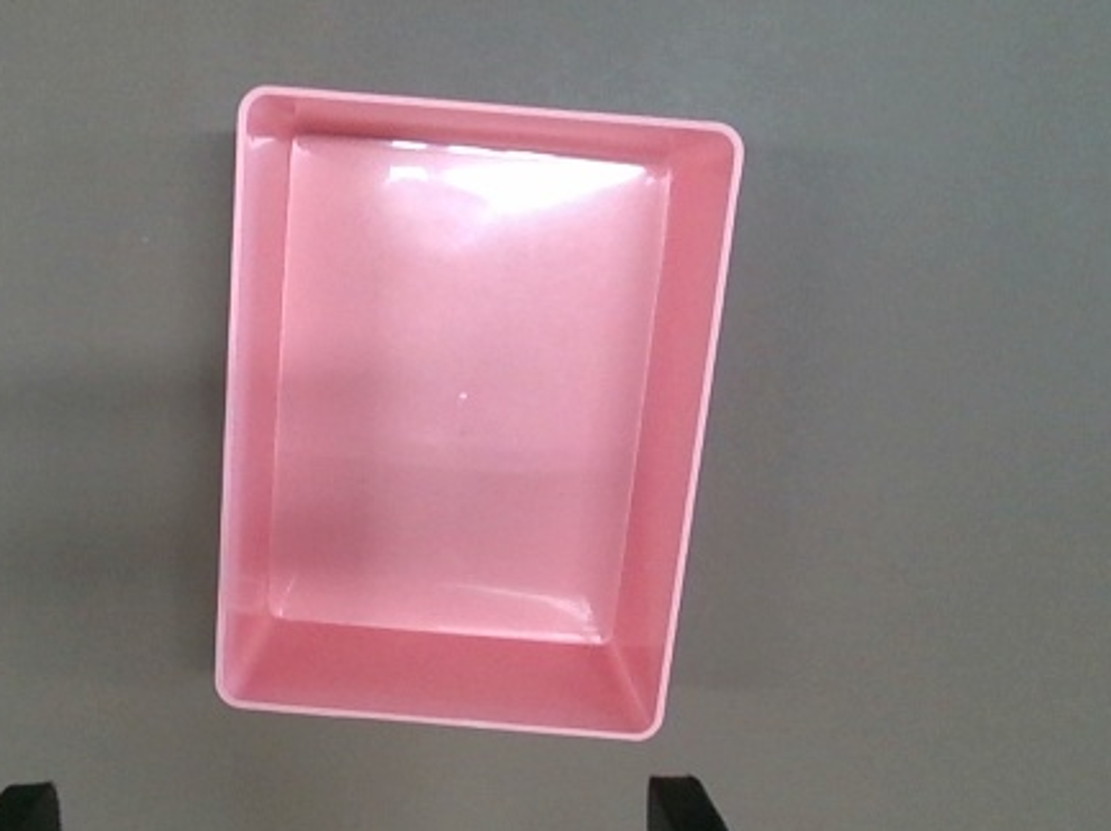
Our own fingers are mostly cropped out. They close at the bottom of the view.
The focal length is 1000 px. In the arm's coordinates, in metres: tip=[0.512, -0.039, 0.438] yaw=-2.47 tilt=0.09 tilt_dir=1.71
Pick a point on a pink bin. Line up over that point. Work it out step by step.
Pink bin: at (468, 406)
Where the gripper would land: (430, 391)
Offset right in the image ≈ 0.022 m
Offset up in the image ≈ -0.009 m
Image right, in the arm's axes = (cos(yaw), sin(yaw)) = (cos(-2.47), sin(-2.47)) = (-0.783, -0.622)
Image up, in the arm's axes = (-sin(yaw), cos(yaw)) = (0.622, -0.783)
Move = offset right × image right + offset up × image up = 0.022 × (-0.783, -0.622) + (-0.009) × (0.622, -0.783) = (-0.023, -0.007) m
Target = tip + move = (0.512, -0.039) + (-0.023, -0.007) = (0.489, -0.046) m
Distance to move = √((-0.023)² + (-0.007)²) = 0.024 m
Lined up already (within 0.02 m)? 0.024 ≥ 0.02, so no
